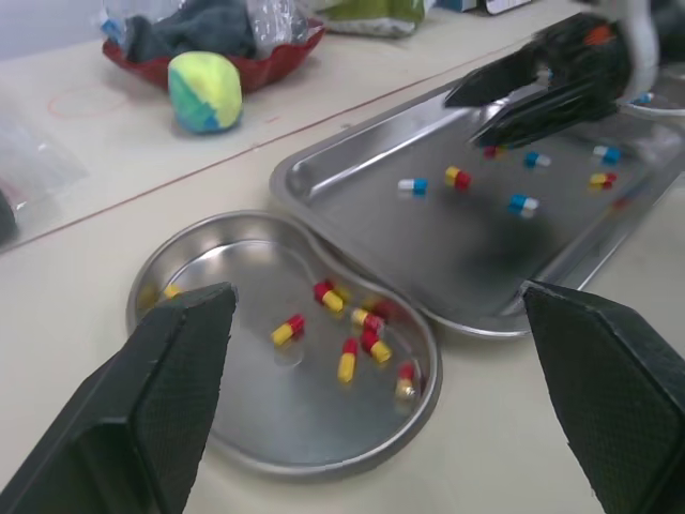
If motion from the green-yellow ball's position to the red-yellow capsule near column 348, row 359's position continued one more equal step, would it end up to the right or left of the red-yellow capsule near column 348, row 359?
right

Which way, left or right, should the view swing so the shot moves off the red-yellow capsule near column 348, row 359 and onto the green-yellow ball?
left

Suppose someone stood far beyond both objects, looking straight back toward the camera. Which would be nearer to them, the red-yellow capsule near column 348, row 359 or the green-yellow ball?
the green-yellow ball

